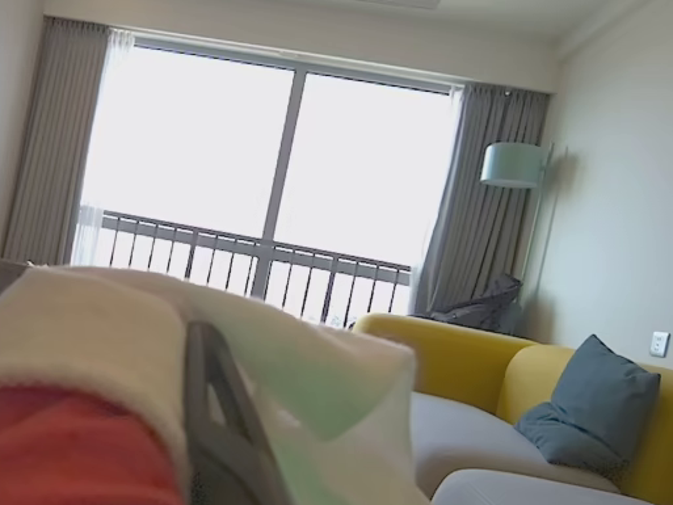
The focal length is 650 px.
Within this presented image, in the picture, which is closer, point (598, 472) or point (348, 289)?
point (598, 472)

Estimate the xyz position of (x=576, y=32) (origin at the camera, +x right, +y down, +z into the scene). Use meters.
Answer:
(1.158, -1.098, 3.571)

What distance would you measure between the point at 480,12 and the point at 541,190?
94.7cm

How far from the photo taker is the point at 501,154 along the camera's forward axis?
3.516 metres

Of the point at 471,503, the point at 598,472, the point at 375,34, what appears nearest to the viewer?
the point at 471,503

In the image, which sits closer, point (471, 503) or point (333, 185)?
point (471, 503)

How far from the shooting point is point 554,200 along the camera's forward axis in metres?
3.459

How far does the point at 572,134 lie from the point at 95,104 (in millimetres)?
2381

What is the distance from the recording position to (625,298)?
2.678 meters

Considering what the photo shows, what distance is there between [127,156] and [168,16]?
80.7 centimetres

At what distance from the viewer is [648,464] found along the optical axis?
5.821 feet

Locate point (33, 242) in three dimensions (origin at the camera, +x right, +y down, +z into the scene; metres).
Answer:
(-1.596, -0.053, 3.221)

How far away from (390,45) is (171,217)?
1493 millimetres

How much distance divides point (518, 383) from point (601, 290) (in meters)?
0.524

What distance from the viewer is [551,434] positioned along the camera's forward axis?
1.975 m

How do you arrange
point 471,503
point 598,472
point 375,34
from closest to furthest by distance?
point 471,503 → point 598,472 → point 375,34

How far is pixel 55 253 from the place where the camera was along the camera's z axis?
3237 mm

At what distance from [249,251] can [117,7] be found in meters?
1.545

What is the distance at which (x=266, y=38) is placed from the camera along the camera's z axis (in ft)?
11.474

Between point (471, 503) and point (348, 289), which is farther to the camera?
point (348, 289)

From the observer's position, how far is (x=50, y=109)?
3.270 meters

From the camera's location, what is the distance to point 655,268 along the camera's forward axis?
2.569 metres

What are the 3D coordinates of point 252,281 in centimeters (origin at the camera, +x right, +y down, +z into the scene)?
(-46.3, 16.2, 363.6)
